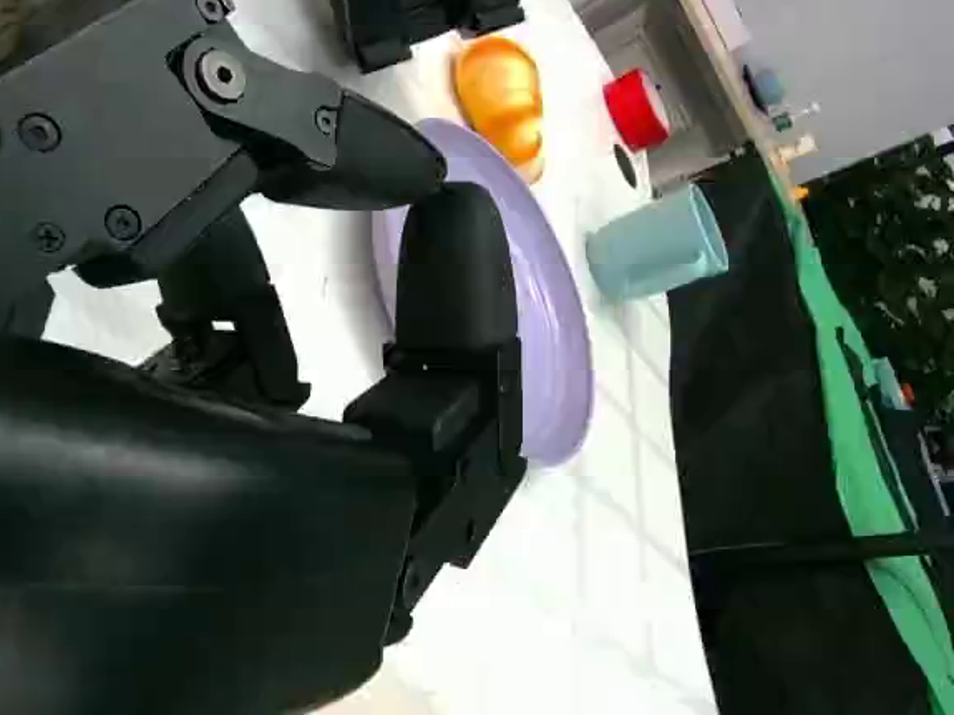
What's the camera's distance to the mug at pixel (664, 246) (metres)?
0.505 m

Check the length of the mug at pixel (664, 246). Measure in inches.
4.2 in

